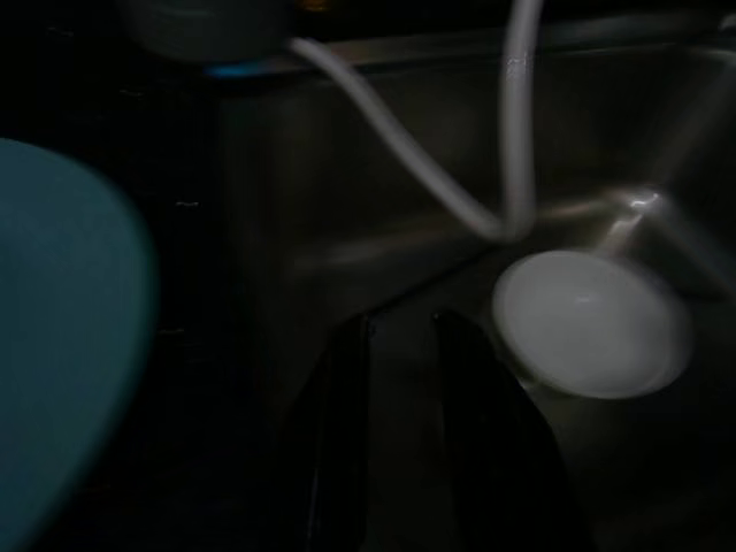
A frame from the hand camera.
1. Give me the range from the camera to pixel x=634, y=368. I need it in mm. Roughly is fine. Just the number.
401
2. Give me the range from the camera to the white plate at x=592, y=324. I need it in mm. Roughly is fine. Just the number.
432
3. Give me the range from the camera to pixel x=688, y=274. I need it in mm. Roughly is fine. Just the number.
484
